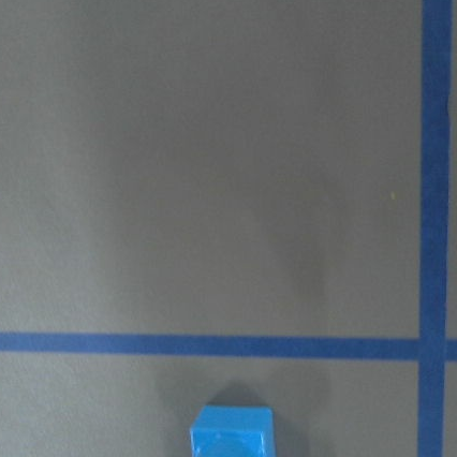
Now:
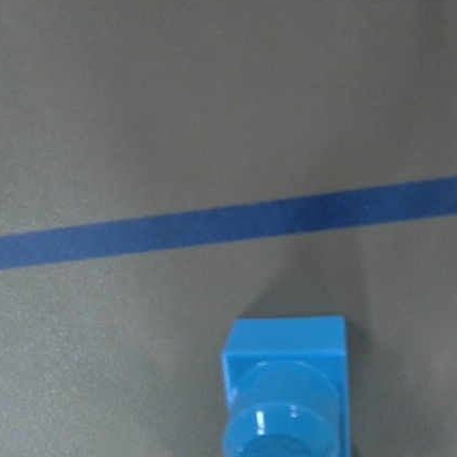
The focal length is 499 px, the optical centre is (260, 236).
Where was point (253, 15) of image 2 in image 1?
[238, 234]
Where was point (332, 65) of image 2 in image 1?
[280, 267]
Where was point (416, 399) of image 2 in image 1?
out of view
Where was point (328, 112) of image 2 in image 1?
[276, 292]
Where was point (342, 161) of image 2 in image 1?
[283, 320]
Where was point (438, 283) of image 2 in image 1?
[337, 401]
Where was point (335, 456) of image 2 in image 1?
out of view
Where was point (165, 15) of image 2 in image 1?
[188, 227]
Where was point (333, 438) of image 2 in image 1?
out of view
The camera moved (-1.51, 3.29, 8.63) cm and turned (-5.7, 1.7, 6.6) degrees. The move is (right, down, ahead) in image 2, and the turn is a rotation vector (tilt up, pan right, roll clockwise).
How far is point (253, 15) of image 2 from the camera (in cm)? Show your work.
In image 1: (238, 234)
Lens distortion: small
Without the rotation = (238, 234) rotated by (5.7, -1.7, -6.6) degrees = (220, 188)
Parallax in y = 188 - 15 = 173 px
Pixels from centre = 188 - 236 = -48 px
Depth = (focal length · move down - pixels from centre · move ahead) / parallax = (499 · 3.29 - (-48) · 8.63) / 173 = (1641.71 - (-414.24)) / 173 = 2055.95 / 173 = 11.9 cm
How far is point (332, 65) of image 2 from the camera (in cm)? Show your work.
In image 1: (280, 267)
Lens distortion: small
Without the rotation = (280, 267) rotated by (5.7, -1.7, -6.6) degrees = (266, 216)
Parallax in y = 216 - 65 = 151 px
Pixels from centre = 216 - 236 = -20 px
Depth = (focal length · move down - pixels from centre · move ahead) / parallax = (499 · 3.29 - (-20) · 8.63) / 151 = (1641.71 - (-172.6)) / 151 = 1814.31 / 151 = 12.0 cm
